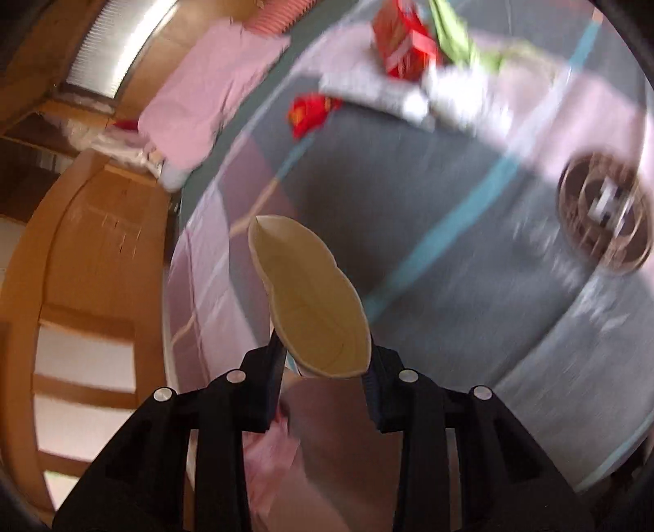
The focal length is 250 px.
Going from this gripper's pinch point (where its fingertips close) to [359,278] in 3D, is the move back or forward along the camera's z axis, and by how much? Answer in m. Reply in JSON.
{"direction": "forward", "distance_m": 0.058}

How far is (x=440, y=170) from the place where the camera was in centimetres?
15.9

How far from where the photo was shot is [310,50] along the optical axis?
36.2 centimetres

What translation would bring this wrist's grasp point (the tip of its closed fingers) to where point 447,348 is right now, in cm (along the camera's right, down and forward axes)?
(7.3, 1.4, 0.3)

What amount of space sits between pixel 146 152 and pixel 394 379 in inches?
40.92

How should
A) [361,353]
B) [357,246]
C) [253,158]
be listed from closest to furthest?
[361,353] < [357,246] < [253,158]

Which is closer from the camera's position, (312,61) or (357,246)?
(357,246)

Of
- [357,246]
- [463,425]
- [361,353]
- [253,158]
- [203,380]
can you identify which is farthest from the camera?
[253,158]

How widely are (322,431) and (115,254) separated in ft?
2.03

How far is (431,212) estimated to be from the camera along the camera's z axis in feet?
0.52

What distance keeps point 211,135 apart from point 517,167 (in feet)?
2.28

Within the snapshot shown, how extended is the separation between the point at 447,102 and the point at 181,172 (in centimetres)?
77.0

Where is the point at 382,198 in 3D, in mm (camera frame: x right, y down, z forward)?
(45, -52, 189)

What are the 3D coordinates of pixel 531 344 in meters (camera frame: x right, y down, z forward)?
(0.114, 0.043, 0.098)

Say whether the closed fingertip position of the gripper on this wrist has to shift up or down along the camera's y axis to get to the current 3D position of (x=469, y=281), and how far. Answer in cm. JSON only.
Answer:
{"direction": "up", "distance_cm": 2.7}

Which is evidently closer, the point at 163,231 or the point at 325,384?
the point at 325,384

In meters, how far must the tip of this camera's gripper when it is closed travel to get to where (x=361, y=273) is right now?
0.07

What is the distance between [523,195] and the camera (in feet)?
0.38

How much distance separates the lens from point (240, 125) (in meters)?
0.48

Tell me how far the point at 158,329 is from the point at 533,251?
599mm

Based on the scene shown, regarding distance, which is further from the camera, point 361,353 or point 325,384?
point 325,384

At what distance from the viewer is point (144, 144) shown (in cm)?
72.1

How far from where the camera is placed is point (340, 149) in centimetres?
23.4

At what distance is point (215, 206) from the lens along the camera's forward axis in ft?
1.41

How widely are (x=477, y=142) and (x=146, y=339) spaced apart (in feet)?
1.95

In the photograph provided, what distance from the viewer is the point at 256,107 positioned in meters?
0.45

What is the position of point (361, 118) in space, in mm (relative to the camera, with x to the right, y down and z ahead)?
(39, -150, 224)
